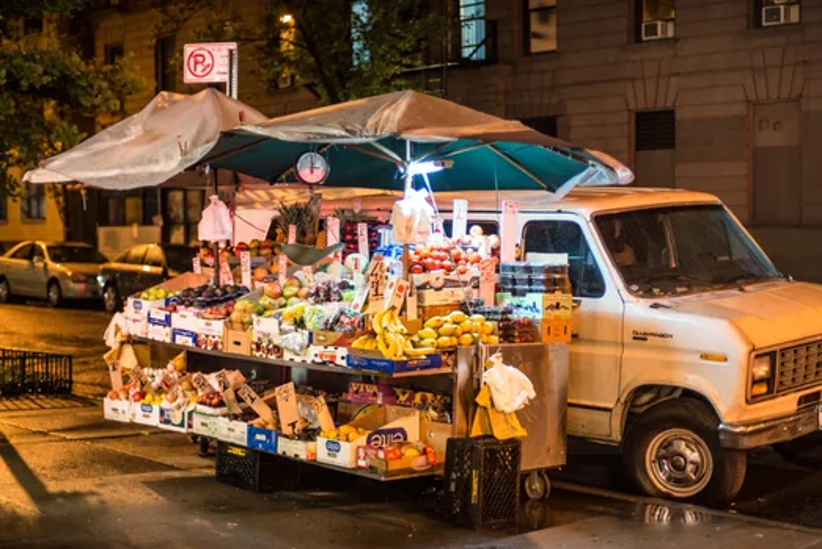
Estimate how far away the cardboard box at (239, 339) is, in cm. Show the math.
Edge pixels: (237, 324), (237, 354)
Real size ≈ 22.4 cm
Apparent size = 354 - 324 = 30 px
Focal length ≈ 1350 px
Depth = focal length * real size / apparent size = 1350 * 22.4 / 30 = 1008.0 cm
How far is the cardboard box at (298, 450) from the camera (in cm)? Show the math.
Edge pixels: (277, 446), (315, 452)
Real size ≈ 27.7 cm
Apparent size = sqrt((315 - 277)^2 + (452 - 446)^2) = 38 px
Depth = focal length * real size / apparent size = 1350 * 27.7 / 38 = 984.1 cm
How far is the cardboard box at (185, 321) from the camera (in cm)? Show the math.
Edge pixels: (171, 318), (200, 318)
Real size ≈ 23.1 cm
Apparent size = 200 - 171 = 29 px
Depth = focal length * real size / apparent size = 1350 * 23.1 / 29 = 1075.3 cm
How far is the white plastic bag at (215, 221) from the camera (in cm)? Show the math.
Edge pixels: (214, 195), (214, 242)
Real size ≈ 39.3 cm
Apparent size = 242 - 195 = 47 px
Depth = focal length * real size / apparent size = 1350 * 39.3 / 47 = 1128.8 cm
